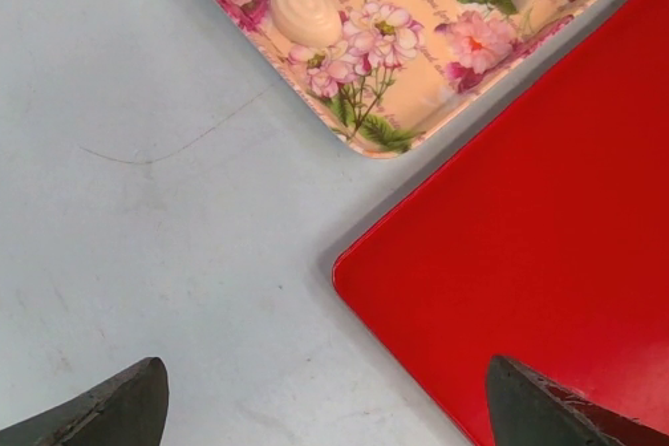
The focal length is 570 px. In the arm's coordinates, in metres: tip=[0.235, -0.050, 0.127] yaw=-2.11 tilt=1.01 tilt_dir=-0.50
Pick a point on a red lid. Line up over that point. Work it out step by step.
Red lid: pixel (641, 244)
Spot straight below the gripper: (341, 368)
Offset right in the picture ≈ 0.143 m
Offset up in the picture ≈ 0.059 m
Picture right, in the arm's axes = (cos(yaw), sin(yaw)) = (cos(-2.11), sin(-2.11)) = (-0.513, -0.858)
Picture up, in the arm's axes = (-sin(yaw), cos(yaw)) = (0.858, -0.513)
Move = offset right × picture right + offset up × picture up = 0.143 × (-0.513, -0.858) + 0.059 × (0.858, -0.513) = (-0.023, -0.153) m
New position = tip + move = (0.235, -0.050) + (-0.023, -0.153) = (0.212, -0.203) m
Length of the move = √((-0.023)² + (-0.153)²) = 0.155 m
Already lined up (within 0.02 m)? 0.155 ≥ 0.02, so no
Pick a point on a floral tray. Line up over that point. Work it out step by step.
Floral tray: pixel (437, 32)
Spot straight below the gripper: (341, 368)
Offset right in the picture ≈ 0.048 m
Offset up in the picture ≈ 0.166 m
Picture right, in the arm's axes = (cos(yaw), sin(yaw)) = (cos(-2.11), sin(-2.11)) = (-0.513, -0.858)
Picture up, in the arm's axes = (-sin(yaw), cos(yaw)) = (0.858, -0.513)
Move = offset right × picture right + offset up × picture up = 0.048 × (-0.513, -0.858) + 0.166 × (0.858, -0.513) = (0.118, -0.126) m
New position = tip + move = (0.235, -0.050) + (0.118, -0.126) = (0.353, -0.176) m
Length of the move = √(0.118² + (-0.126)²) = 0.173 m
Already lined up (within 0.02 m)? 0.173 ≥ 0.02, so no
